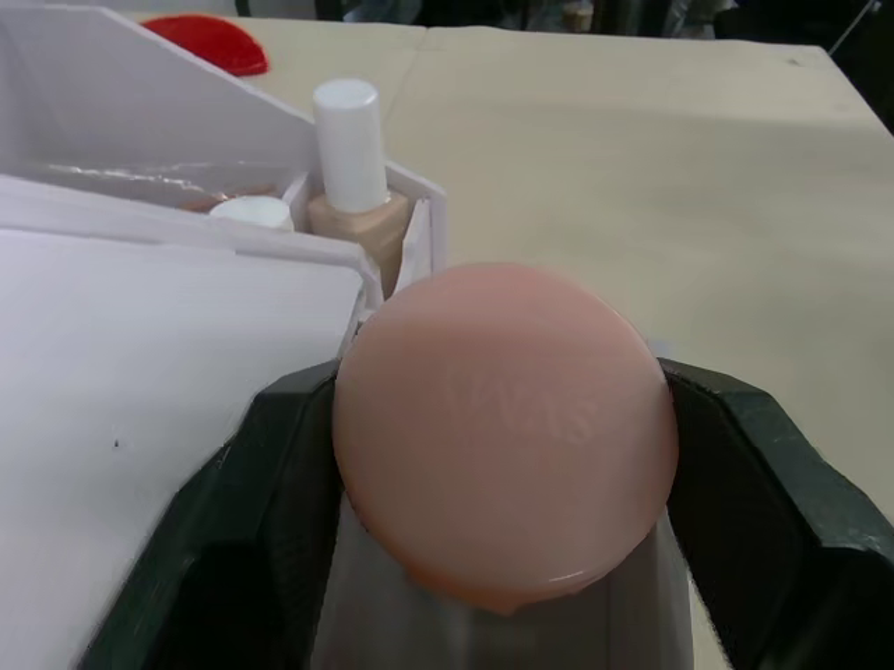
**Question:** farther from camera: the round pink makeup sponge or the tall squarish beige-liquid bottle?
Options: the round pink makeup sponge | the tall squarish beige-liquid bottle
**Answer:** the tall squarish beige-liquid bottle

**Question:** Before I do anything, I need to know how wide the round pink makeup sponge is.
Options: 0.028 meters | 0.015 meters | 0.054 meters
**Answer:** 0.054 meters

